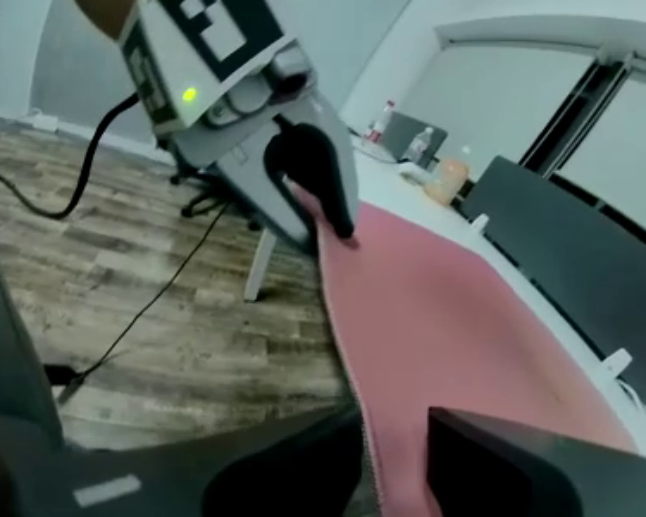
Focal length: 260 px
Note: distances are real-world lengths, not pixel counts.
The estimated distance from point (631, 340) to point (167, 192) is 1982 millimetres.
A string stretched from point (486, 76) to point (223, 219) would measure 1636 millimetres.
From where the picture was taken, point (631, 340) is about 254 millimetres away.
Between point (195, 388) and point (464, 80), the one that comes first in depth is point (195, 388).
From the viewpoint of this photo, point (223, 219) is 1506 millimetres away.
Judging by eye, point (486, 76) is 1053 millimetres from the camera.
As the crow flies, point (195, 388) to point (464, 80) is 1906 millimetres.
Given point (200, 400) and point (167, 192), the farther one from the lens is point (167, 192).
